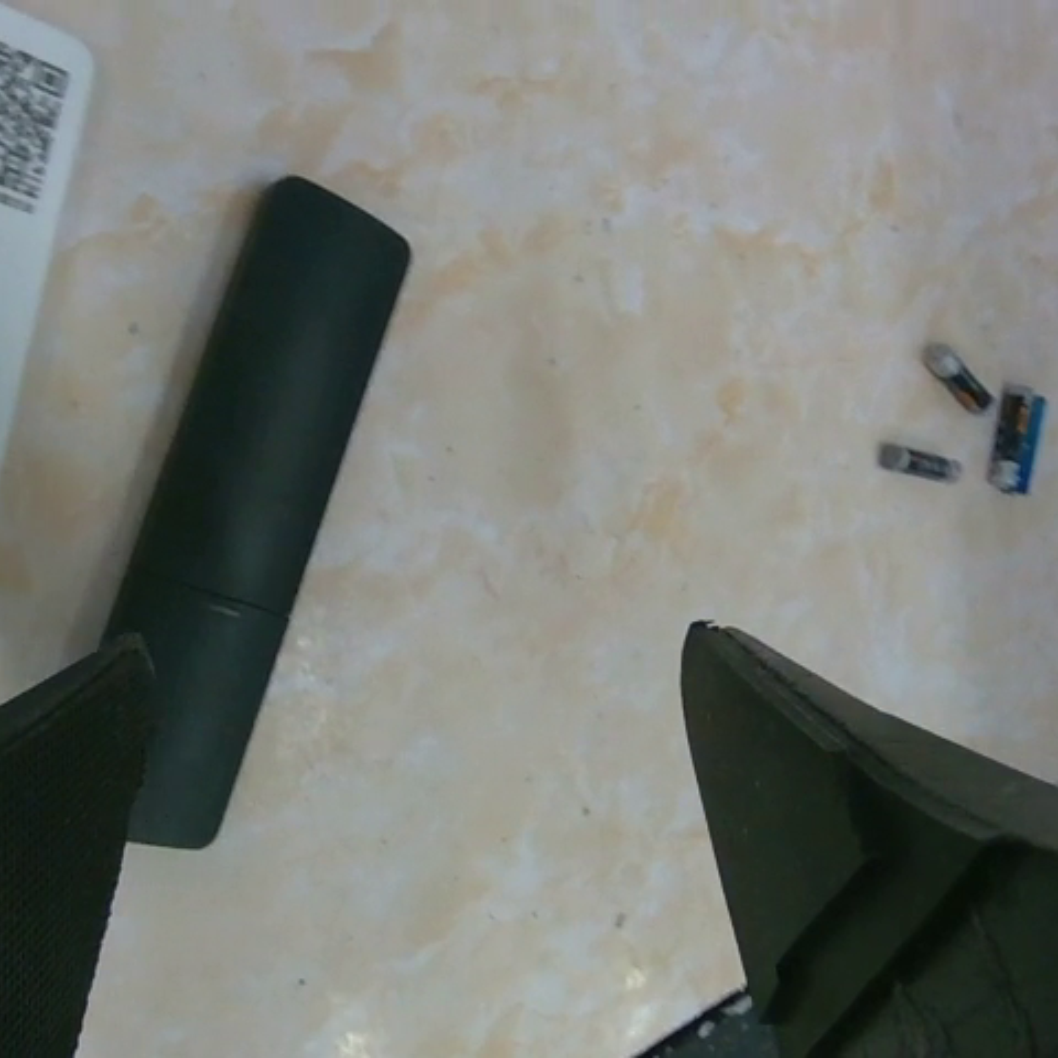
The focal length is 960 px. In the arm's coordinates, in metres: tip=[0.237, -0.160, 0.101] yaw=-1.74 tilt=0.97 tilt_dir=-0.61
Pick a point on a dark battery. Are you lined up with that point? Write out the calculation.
Dark battery: pixel (942, 362)
Going straight down, the gripper lands at: (256, 609)
Error right in the picture ~ 0.284 m
Error up in the picture ~ 0.080 m
Picture right, in the arm's axes = (cos(yaw), sin(yaw)) = (cos(-1.74), sin(-1.74)) = (-0.168, -0.986)
Picture up, in the arm's axes = (-sin(yaw), cos(yaw)) = (0.986, -0.168)
Move = error right * picture right + error up * picture up = 0.284 * (-0.168, -0.986) + 0.080 * (0.986, -0.168) = (0.031, -0.293) m
New position = tip + move = (0.237, -0.160) + (0.031, -0.293) = (0.268, -0.453) m
Length of the move = sqrt(0.031**2 + (-0.293)**2) = 0.295 m
Lined up (within 0.02 m)? 0.295 >= 0.02, so no
